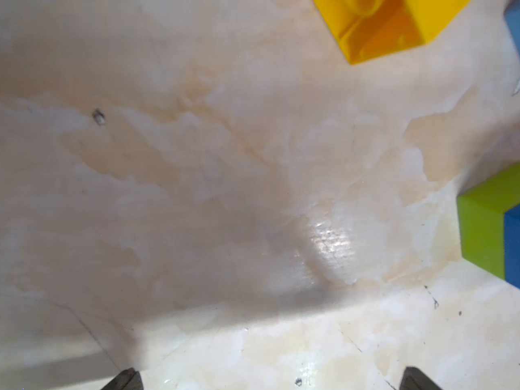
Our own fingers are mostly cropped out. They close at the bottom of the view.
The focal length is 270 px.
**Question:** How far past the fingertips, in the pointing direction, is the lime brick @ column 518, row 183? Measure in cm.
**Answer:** 4cm or so.

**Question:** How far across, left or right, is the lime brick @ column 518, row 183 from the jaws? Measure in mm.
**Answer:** About 96mm right, I think.

